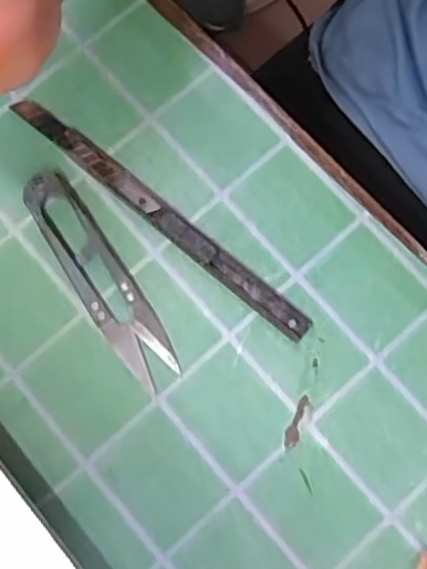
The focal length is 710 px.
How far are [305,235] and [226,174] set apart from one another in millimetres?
45

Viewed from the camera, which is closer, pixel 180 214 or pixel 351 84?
pixel 180 214

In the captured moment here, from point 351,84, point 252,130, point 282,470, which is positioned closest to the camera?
point 282,470

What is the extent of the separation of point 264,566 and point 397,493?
59 millimetres

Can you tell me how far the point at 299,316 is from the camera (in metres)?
0.29

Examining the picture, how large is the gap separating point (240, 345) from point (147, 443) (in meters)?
0.06

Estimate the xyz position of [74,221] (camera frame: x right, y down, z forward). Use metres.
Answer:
(-0.060, -0.027, 0.308)

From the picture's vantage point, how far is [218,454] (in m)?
0.29

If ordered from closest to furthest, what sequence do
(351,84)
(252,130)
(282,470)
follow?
1. (282,470)
2. (252,130)
3. (351,84)

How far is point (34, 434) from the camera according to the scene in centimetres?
29.4

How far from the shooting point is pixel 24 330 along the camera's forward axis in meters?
0.30

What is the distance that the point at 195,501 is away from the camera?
28.4 centimetres

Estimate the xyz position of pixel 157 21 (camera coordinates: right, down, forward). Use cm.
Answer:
(-2.6, -12.2, 32.5)

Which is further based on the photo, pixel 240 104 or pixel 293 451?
pixel 240 104

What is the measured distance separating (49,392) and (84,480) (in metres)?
0.04

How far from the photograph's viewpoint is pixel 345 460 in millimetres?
282

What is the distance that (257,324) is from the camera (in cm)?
29.6

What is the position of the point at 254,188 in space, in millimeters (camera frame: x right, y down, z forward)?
(18, -42, 307)

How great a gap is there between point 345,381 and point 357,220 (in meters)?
0.07

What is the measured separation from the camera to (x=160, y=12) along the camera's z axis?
0.33 metres

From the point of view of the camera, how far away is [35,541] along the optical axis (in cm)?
26.8

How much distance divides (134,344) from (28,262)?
5.9cm

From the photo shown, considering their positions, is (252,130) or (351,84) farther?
(351,84)
